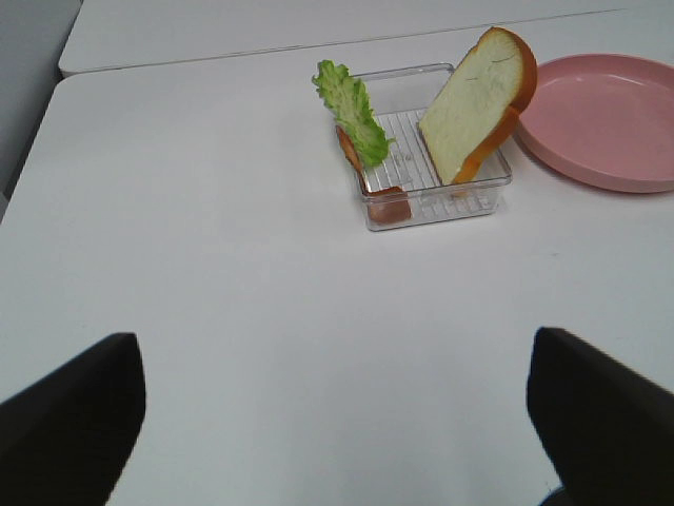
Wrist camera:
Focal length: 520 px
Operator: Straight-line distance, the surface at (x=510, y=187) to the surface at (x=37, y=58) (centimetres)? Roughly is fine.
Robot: approximately 62 cm
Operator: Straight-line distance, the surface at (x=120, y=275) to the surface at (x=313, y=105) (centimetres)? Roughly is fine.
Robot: approximately 29 cm
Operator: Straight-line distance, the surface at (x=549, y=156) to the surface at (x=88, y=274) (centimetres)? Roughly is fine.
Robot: approximately 44 cm
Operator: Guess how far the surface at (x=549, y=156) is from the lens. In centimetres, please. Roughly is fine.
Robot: approximately 50 cm
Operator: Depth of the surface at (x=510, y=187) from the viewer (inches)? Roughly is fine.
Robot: approximately 20 in
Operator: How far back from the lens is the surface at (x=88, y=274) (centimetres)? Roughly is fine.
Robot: approximately 46 cm
